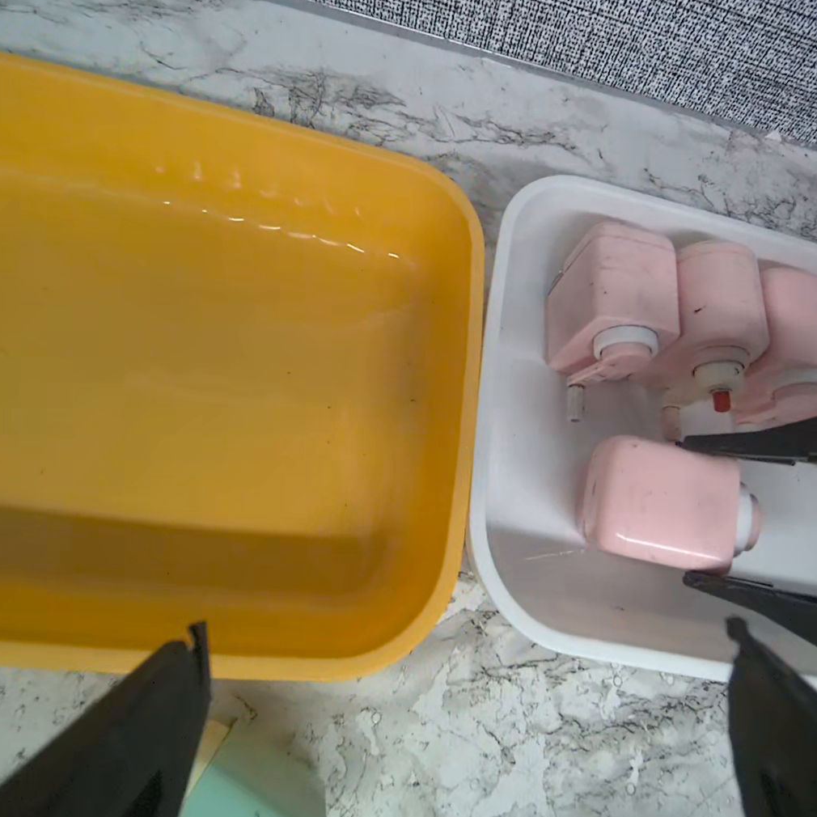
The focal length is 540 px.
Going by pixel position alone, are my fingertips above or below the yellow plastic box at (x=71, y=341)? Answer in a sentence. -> The fingertips appear below the yellow plastic box at (x=71, y=341) in the shot.
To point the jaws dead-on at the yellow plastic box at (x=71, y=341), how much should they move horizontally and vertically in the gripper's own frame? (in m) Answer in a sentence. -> To center the yellow plastic box at (x=71, y=341) on the tool axis, the gripper moves 0.205 m left and 0.035 m down.
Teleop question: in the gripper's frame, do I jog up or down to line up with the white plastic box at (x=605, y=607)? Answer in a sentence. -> For pointing at the white plastic box at (x=605, y=607), the required vertical shift in the gripper frame is down.
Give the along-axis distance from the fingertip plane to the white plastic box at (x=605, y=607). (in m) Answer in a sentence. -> In the gripper's forward direction, the gap from the tips to the white plastic box at (x=605, y=607) measures 0.153 m.
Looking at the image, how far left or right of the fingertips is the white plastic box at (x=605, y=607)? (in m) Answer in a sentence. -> I need to move sideways to line up with the white plastic box at (x=605, y=607), and the move is 0.087 m right.
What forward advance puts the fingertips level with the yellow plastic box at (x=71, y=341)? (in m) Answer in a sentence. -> Measured along the approach axis, the fingertips are short of the yellow plastic box at (x=71, y=341) by 0.202 m.
